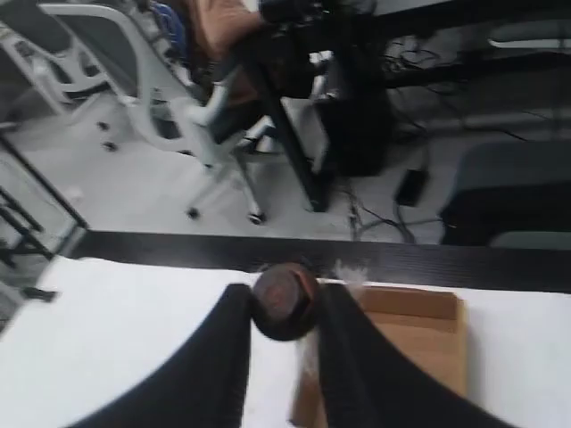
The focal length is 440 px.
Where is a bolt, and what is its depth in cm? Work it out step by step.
Position in the image: (284, 297)
Endpoints: (285, 263), (285, 341)
Apparent size = 341 − 263 = 78 px
Physical size ≈ 2.1 cm
Distance from the camera = focal length × physical size / apparent size = 440 × 2.1 / 78 = 11.8 cm
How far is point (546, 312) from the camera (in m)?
0.46
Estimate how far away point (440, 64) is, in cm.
216.7
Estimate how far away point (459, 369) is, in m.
0.41
